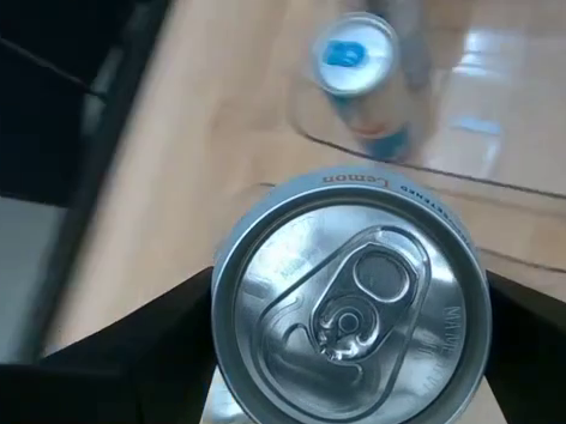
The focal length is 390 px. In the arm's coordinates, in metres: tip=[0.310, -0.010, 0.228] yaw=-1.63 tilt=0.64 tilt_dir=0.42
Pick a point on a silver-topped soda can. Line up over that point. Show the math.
Silver-topped soda can: pixel (351, 318)
Going straight down, the gripper lands at: (347, 287)
Offset right in the picture ≈ 0.006 m
Offset up in the picture ≈ -0.007 m
Picture right, in the arm's axes = (cos(yaw), sin(yaw)) = (cos(-1.63), sin(-1.63)) = (-0.059, -0.998)
Picture up, in the arm's axes = (-sin(yaw), cos(yaw)) = (0.998, -0.059)
Move = offset right * picture right + offset up * picture up = 0.006 * (-0.059, -0.998) + (-0.007) * (0.998, -0.059) = (-0.007, -0.006) m
Target = tip + move = (0.310, -0.010) + (-0.007, -0.006) = (0.303, -0.016) m
Distance to move = sqrt((-0.007)^2 + (-0.006)^2) = 0.009 m
Already lined up (within 0.02 m)? 0.009 < 0.02, so yes
